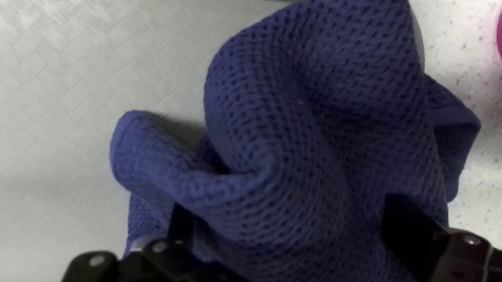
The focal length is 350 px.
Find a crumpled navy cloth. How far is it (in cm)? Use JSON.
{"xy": [319, 145], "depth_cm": 12.7}
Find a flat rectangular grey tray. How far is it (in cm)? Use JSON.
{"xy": [29, 145], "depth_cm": 19.4}
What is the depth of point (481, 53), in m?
0.18
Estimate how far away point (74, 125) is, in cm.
19.0
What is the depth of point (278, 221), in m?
0.12
